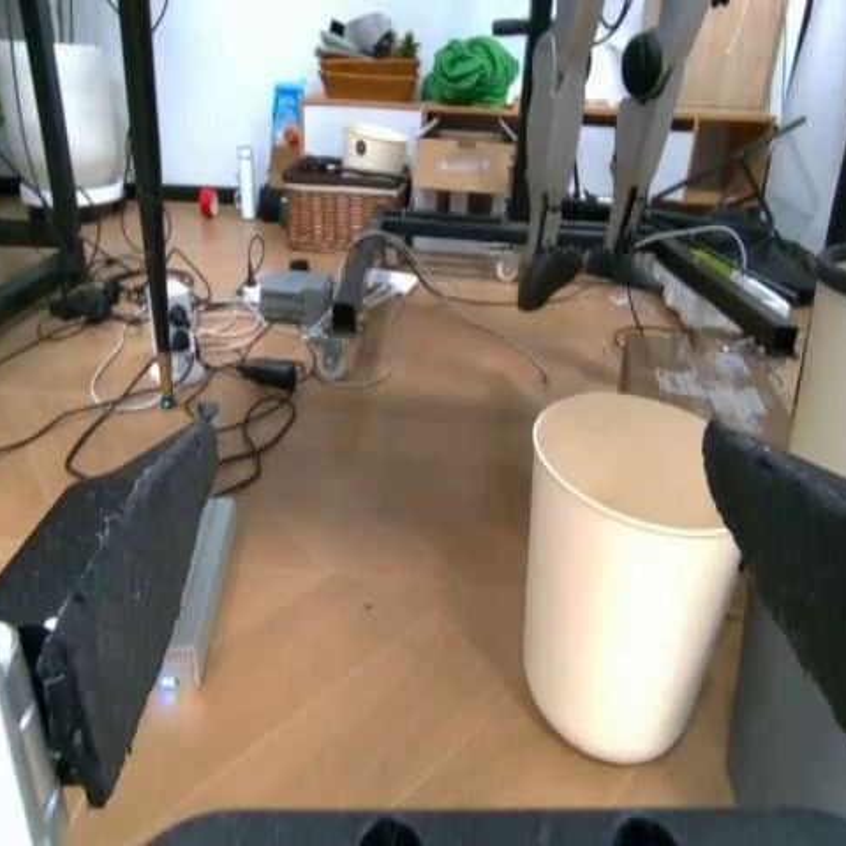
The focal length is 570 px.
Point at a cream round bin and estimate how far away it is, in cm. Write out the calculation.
Pixel: (635, 556)
Endpoints: (527, 573), (731, 584)
Apparent size = √((731 - 527)² + (584 - 573)²) = 204 px
Physical size ≈ 19.0 cm
Depth = focal length · physical size / apparent size = 570 · 19.0 / 204 = 53.1 cm
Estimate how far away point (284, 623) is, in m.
0.747
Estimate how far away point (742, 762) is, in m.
0.558
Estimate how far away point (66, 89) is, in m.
2.115
